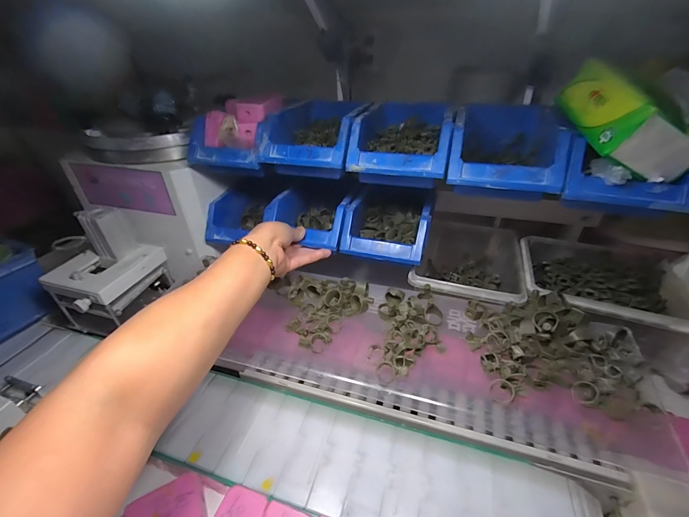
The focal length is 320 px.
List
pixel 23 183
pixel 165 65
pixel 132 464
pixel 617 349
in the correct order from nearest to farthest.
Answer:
pixel 132 464, pixel 617 349, pixel 165 65, pixel 23 183

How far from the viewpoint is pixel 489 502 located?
0.33m

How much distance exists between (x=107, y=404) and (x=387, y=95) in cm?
76.4

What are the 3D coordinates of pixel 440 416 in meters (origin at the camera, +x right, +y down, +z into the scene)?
(0.125, 0.206, 0.418)

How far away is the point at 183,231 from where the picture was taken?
569 millimetres

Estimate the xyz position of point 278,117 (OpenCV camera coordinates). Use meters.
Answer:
(-0.095, -0.201, 0.460)

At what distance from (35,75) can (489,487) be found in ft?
4.01

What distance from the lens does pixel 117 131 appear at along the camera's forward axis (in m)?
0.58

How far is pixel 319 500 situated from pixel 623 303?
0.46m

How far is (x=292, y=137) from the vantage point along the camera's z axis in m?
0.51

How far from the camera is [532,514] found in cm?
32.8

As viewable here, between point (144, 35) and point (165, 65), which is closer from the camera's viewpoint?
point (144, 35)

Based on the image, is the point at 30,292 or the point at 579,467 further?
the point at 30,292

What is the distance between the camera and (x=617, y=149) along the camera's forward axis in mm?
314

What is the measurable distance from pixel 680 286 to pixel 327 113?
1.940 ft

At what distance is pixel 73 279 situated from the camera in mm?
495

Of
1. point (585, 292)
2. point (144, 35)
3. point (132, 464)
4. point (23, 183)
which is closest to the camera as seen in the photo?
point (132, 464)

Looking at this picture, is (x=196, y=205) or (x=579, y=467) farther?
(x=196, y=205)

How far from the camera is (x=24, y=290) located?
0.55 m

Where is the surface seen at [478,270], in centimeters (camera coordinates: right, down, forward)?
(24.5, 2.2, 58.8)

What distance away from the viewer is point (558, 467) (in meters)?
0.37

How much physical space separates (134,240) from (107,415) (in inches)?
17.19

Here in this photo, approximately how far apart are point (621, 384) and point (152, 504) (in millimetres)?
494
